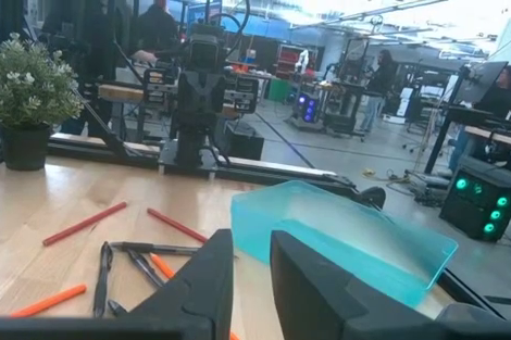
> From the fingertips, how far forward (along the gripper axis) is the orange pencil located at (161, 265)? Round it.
27 cm
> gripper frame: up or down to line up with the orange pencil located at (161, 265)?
down
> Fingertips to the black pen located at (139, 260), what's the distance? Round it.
33 cm
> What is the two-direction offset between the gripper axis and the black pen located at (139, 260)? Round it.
left by 10 cm / down by 17 cm
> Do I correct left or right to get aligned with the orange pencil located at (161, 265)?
left
